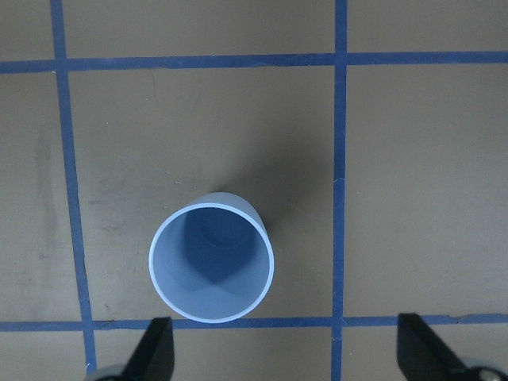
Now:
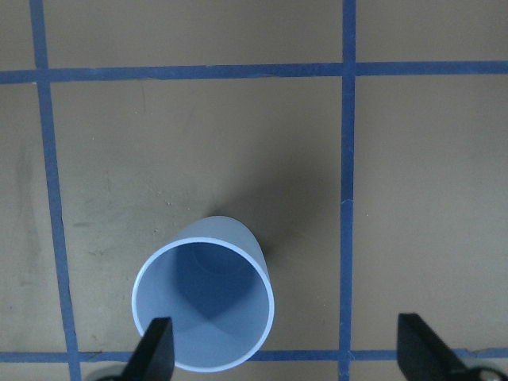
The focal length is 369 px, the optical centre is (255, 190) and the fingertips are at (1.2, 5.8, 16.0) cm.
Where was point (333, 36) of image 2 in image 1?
[327, 29]
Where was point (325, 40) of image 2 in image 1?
[319, 32]
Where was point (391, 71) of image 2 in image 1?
[381, 61]
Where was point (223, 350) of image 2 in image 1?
[228, 306]
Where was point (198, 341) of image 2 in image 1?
[206, 299]
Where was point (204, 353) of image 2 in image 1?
[211, 308]
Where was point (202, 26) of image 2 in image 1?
[207, 20]
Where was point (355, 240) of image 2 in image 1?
[347, 215]
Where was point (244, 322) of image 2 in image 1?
[246, 284]
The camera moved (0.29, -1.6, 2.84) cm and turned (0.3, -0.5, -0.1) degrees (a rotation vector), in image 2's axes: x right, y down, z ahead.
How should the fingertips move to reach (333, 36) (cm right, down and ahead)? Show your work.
Same point in image 1: (327, 29)
Lens distortion: small
Corrected for the turn = (327, 29) rotated by (-0.3, 0.5, 0.1) degrees = (330, 31)
Disparity in y = 31 - 36 = -5 px, too small to triangulate
Estimated depth ≈ 27.5 cm
Right of the camera = (x - centre x) · depth / focal length = (333 - 255) · 27.5 / 369 = 5.8 cm
Down from the camera = (y - centre y) · depth / focal length = (36 - 190) · 27.5 / 369 = -11.5 cm
Offset = (right, down, depth) - fingertips = (5.8, -11.5, 27.5) - (1.2, 5.8, 16.0) = (4.6, -17.3, 11.5) cm
Between the fingers? no
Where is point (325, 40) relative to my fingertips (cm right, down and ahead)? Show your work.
Same point in image 1: (319, 32)
Lens distortion: small
Corrected for the turn = (319, 32) rotated by (-0.3, 0.5, 0.1) degrees = (322, 34)
Disparity in y = 34 - 40 = -6 px, too small to triangulate
Estimated depth ≈ 27.5 cm
Right of the camera = (x - centre x) · depth / focal length = (325 - 255) · 27.5 / 369 = 5.2 cm
Down from the camera = (y - centre y) · depth / focal length = (40 - 190) · 27.5 / 369 = -11.2 cm
Offset = (right, down, depth) - fingertips = (5.2, -11.2, 27.5) - (1.2, 5.8, 16.0) = (4.0, -17.0, 11.5) cm
Between the fingers? no
